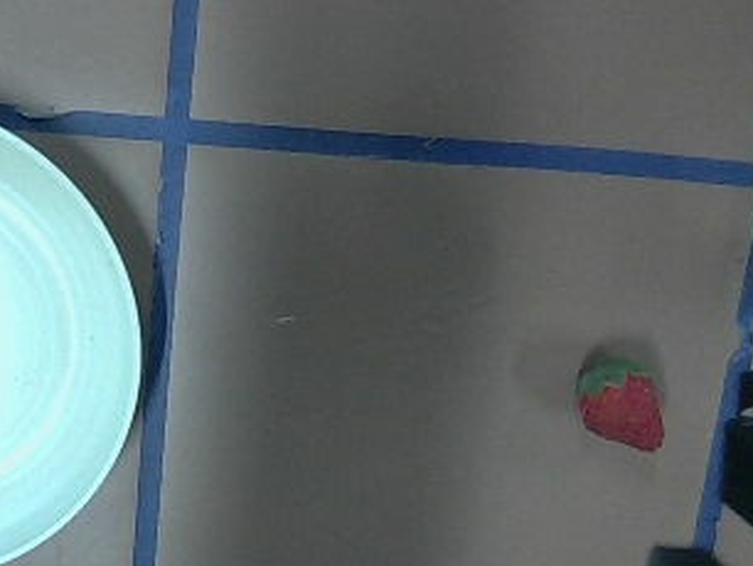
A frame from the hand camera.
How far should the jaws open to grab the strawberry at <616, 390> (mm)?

28 millimeters

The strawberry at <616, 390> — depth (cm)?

44.6 centimeters

